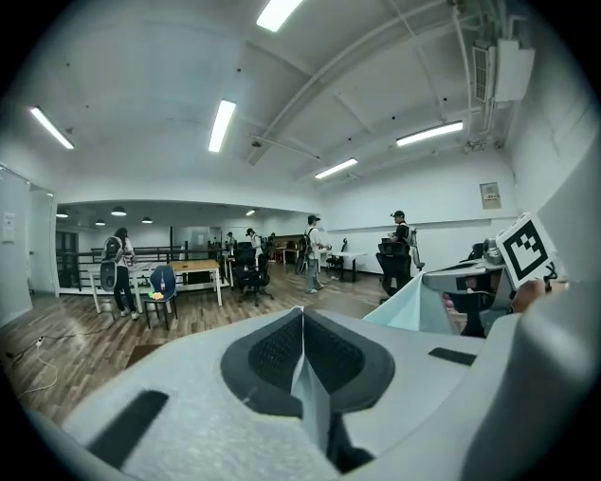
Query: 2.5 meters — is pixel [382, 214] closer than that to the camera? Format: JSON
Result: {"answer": false}
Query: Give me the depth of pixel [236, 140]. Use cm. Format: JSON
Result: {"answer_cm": 285.2}
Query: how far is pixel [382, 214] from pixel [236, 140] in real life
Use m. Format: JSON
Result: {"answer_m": 4.296}
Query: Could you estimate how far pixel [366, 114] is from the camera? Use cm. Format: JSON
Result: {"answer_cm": 201.6}
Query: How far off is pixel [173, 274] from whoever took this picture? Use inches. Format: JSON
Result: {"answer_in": 69.4}
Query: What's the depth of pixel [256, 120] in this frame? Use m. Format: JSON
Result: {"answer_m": 2.364}
